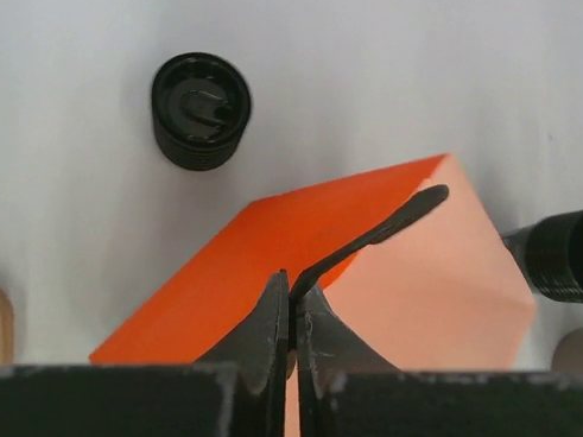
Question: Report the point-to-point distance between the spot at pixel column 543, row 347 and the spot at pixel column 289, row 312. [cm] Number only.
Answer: 55.6

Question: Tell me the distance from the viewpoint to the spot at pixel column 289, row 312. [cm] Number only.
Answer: 10.8

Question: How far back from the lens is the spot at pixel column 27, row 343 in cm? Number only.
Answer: 43.7

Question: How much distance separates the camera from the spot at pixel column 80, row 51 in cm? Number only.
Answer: 48.2

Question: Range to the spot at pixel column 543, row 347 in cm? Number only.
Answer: 55.3

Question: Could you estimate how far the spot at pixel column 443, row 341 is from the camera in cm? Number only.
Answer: 24.3

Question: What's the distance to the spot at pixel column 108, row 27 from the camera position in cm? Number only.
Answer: 49.2

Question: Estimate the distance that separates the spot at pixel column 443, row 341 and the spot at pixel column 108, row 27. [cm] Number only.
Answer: 45.5

